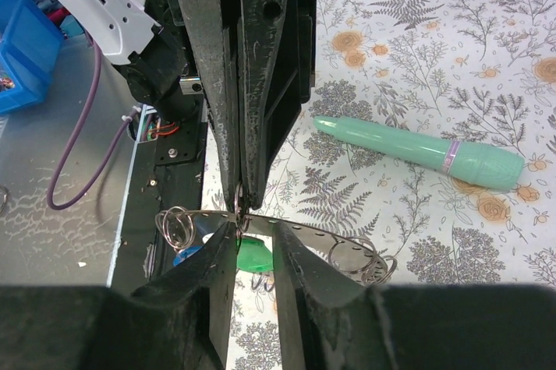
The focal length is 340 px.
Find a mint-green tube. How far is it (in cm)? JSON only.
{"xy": [487, 167], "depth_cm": 34.5}
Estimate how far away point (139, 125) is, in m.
0.577
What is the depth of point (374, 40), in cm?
51.1
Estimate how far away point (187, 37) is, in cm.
18.7
